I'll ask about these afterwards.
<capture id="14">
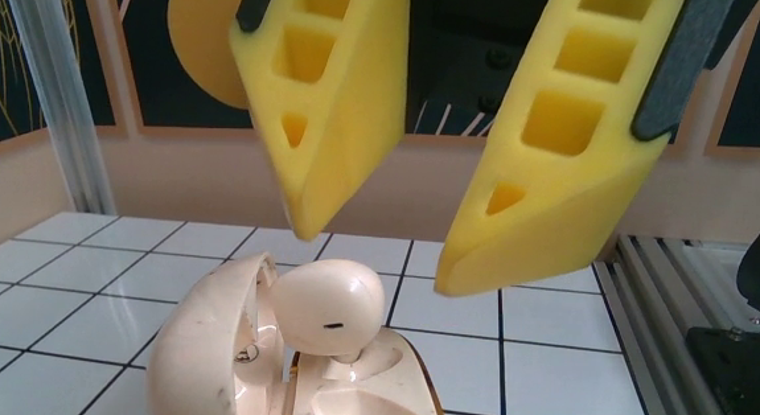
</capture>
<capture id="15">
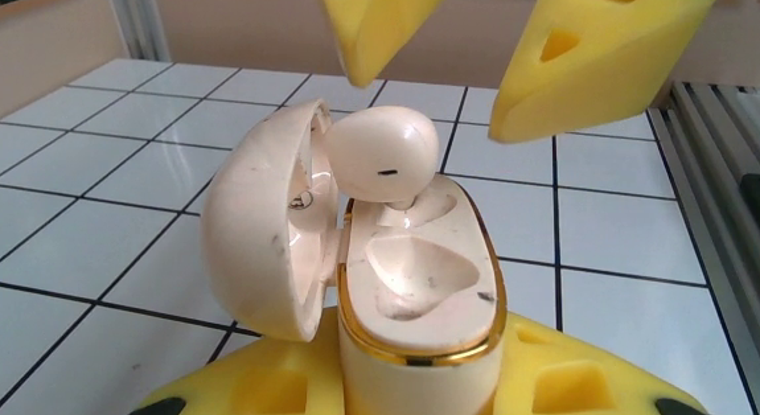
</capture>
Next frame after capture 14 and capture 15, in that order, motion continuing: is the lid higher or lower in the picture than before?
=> higher
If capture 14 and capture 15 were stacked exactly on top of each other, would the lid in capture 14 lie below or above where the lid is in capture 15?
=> below
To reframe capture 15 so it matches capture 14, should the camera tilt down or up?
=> up
